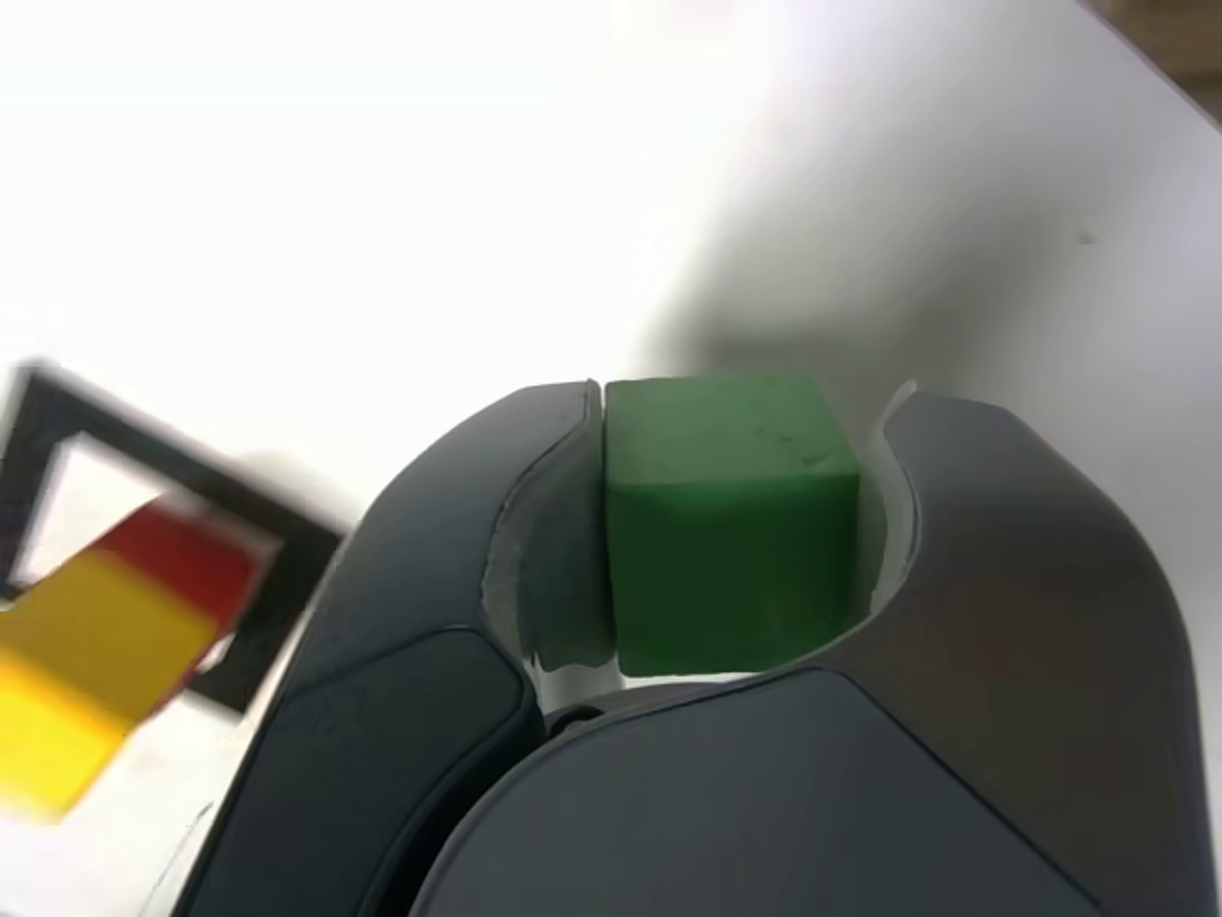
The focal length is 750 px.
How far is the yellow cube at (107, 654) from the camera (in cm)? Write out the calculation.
Real span ≈ 4.3 cm
Opposite edges: (34, 587), (163, 705)
Span in pixels = sqrt((163 - 34)^2 + (705 - 587)^2) = 175 px
Depth = focal length * real span / span in pixels = 750 * 4.3 / 175 = 18.4 cm
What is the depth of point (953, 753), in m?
0.056
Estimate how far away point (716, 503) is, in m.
0.106
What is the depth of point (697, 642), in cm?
11.7
